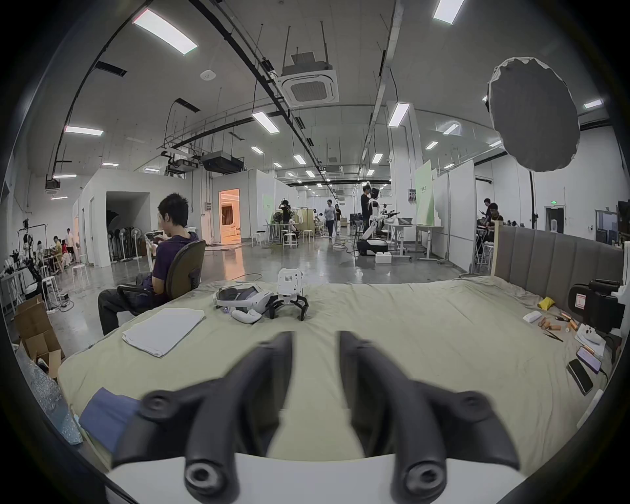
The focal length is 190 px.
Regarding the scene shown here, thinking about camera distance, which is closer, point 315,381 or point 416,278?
point 315,381

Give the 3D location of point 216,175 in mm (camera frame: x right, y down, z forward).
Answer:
(-4160, -3246, 6710)

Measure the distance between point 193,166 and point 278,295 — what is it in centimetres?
781.7

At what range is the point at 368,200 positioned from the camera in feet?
13.587

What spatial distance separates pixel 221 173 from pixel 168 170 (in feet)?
7.494

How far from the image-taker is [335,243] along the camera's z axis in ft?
19.531

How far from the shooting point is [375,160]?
649.0 centimetres

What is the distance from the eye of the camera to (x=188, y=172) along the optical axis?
19.852ft

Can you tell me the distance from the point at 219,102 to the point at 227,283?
20.836 feet

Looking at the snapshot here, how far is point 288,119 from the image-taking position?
4032 millimetres

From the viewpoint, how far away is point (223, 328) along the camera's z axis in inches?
23.37

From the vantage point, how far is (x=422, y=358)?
40.6 centimetres

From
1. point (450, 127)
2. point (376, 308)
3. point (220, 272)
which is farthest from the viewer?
point (450, 127)

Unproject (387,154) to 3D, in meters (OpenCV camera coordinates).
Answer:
(2.730, -3.740, 6.137)

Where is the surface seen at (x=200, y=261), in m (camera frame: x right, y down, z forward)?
(-0.738, 0.060, 1.055)

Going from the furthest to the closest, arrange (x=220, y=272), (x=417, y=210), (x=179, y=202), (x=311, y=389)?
(x=417, y=210)
(x=220, y=272)
(x=179, y=202)
(x=311, y=389)

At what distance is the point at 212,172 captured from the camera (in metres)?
6.725

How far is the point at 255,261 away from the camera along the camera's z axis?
13.382 ft

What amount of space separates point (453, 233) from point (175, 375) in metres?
3.875

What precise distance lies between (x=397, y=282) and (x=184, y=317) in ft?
7.949

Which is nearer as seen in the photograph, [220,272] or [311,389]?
[311,389]

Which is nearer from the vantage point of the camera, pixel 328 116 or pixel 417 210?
pixel 417 210

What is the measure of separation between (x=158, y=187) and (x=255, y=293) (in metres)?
7.446
